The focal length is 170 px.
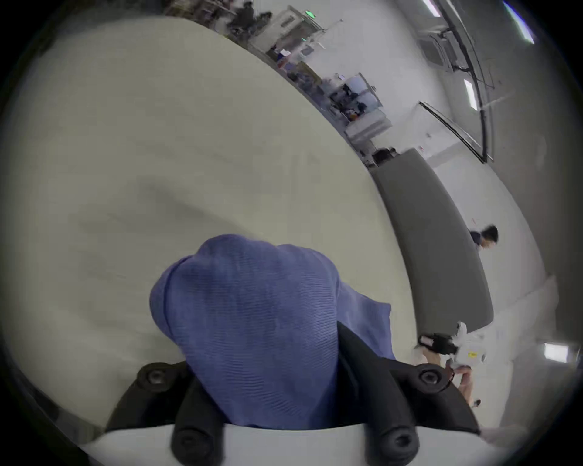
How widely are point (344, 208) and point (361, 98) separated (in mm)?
7480

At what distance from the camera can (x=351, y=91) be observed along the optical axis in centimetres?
491.3

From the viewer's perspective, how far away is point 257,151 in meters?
0.289

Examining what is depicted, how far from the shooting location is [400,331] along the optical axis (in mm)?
513

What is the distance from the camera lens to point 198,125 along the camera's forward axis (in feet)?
0.679

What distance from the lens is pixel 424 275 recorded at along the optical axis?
0.830 metres

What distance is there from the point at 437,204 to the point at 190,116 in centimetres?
134.1

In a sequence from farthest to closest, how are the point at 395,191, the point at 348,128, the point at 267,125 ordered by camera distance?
the point at 348,128
the point at 395,191
the point at 267,125

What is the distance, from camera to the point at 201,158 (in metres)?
0.195

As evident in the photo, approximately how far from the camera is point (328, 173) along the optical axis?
20.36 inches

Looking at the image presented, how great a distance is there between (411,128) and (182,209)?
902.9 cm

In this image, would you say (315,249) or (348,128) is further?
(348,128)

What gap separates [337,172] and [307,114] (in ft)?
1.269

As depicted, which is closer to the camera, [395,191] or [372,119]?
[395,191]

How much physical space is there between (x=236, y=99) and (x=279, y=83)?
594 millimetres

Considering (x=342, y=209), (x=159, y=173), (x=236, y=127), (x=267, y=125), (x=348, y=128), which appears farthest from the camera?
(x=348, y=128)

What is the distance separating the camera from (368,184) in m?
1.039

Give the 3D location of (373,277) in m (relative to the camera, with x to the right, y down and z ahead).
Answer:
(0.238, 0.129, 0.460)

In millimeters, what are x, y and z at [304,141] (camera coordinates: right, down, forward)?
(39, -288, 489)

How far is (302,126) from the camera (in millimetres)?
553

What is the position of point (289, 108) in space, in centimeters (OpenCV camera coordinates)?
(-1.0, -48.3, 55.3)

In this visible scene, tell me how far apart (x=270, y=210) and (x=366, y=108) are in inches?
311.29

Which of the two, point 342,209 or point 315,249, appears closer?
point 315,249
